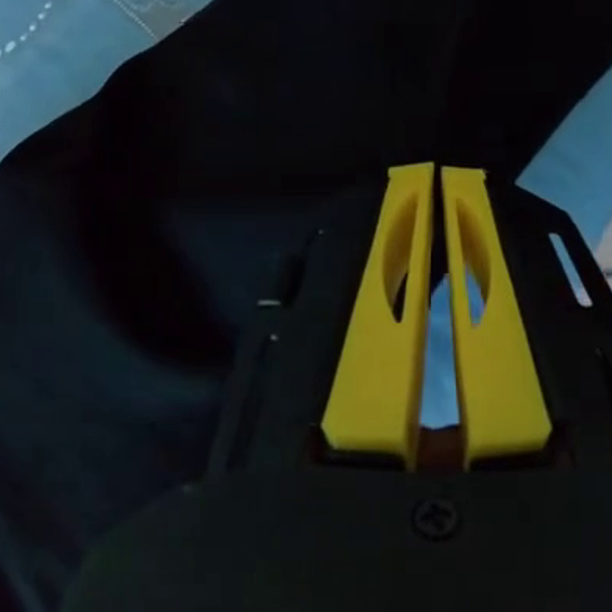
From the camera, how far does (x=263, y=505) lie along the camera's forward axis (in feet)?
0.201

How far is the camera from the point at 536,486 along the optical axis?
5.3cm

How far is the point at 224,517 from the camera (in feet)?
0.200

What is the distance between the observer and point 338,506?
59 millimetres

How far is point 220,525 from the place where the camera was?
6.0 centimetres

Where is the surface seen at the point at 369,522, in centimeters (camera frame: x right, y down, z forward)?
(0.7, 2.9, 5.6)

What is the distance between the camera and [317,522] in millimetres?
58

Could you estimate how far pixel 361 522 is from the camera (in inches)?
2.23

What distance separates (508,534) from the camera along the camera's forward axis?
5.0 centimetres

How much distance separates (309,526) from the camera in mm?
58
